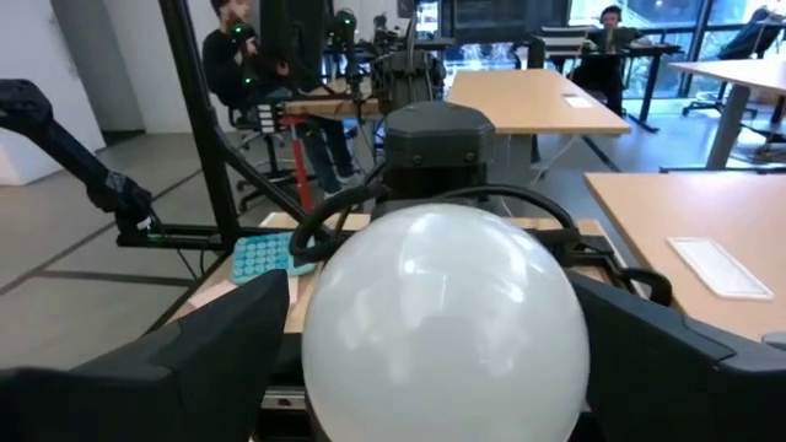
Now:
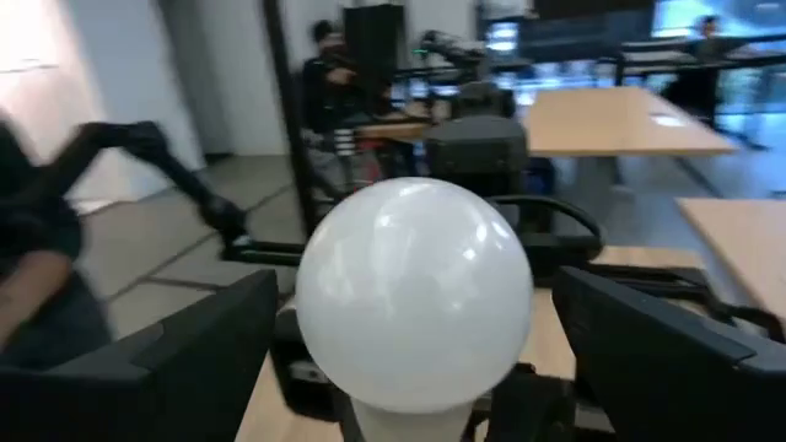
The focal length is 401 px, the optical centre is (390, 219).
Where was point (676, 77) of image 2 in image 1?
[585, 63]
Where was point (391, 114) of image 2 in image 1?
[316, 90]
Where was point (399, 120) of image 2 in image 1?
[324, 97]
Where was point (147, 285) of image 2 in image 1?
[42, 278]
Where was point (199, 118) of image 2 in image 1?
[99, 90]
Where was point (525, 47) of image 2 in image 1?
[447, 27]
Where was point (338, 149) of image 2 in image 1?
[261, 126]
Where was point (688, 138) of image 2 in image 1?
[597, 118]
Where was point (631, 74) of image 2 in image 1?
[547, 57]
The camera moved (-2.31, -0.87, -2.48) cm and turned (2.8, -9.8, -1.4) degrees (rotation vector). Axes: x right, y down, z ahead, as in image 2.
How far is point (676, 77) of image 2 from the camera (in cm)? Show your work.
Same point in image 1: (585, 63)
Lens distortion: small
With the camera's turn undone = (585, 63) rotated by (-2.8, 9.8, 1.4) degrees = (678, 76)
Shift in x = 678 - 676 = 2 px, too small to triangulate
Estimated depth: about 365.6 cm
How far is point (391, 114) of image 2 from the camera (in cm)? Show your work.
Same point in image 1: (316, 90)
Lens distortion: small
With the camera's turn undone = (316, 90) rotated by (-2.8, 9.8, 1.4) degrees = (389, 112)
Shift in x = 389 - 391 = -2 px, too small to triangulate
Estimated depth: about 277.7 cm
